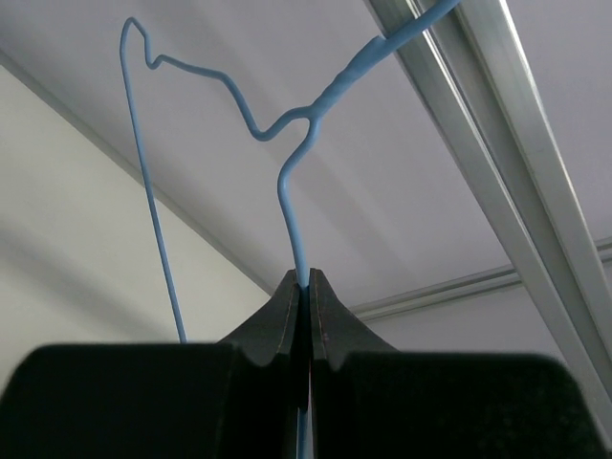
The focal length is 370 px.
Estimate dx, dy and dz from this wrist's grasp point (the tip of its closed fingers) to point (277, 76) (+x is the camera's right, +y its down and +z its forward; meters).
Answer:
(-0.037, -0.222, 0.331)

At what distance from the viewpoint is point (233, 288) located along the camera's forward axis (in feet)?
2.27

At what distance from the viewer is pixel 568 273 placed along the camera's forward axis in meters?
0.16

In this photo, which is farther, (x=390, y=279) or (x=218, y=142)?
(x=390, y=279)

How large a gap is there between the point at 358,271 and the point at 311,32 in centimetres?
43.0

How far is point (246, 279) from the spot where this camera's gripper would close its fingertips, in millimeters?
592

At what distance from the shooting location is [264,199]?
630mm

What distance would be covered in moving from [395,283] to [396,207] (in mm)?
195

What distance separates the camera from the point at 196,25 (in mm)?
453

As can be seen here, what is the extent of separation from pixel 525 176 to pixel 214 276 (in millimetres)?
591

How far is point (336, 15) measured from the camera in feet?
1.38

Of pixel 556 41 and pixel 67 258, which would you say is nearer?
pixel 556 41

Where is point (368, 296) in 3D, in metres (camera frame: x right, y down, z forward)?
(0.127, 0.129, 0.771)

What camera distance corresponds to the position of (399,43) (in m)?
0.11

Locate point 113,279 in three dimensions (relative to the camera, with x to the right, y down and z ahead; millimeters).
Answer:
(-268, 63, 513)

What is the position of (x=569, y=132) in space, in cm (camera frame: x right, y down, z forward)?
(33.0, -12.8, 46.4)

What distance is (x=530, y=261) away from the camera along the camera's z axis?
158mm

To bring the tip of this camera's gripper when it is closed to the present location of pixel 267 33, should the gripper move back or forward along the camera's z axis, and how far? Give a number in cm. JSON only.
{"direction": "forward", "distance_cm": 29.7}

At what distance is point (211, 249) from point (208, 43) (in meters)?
0.35

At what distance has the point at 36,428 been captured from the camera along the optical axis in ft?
0.10

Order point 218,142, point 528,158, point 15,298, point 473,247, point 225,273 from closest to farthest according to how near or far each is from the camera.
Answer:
point 528,158
point 15,298
point 218,142
point 473,247
point 225,273

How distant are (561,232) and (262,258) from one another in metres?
0.62

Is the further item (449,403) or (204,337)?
(204,337)

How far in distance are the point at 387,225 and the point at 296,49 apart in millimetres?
311

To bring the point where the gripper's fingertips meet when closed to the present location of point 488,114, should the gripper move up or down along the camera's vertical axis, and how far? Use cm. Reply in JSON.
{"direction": "up", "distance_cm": 5.7}

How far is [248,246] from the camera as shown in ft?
2.35

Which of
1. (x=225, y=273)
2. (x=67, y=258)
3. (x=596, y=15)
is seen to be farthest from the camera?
(x=225, y=273)
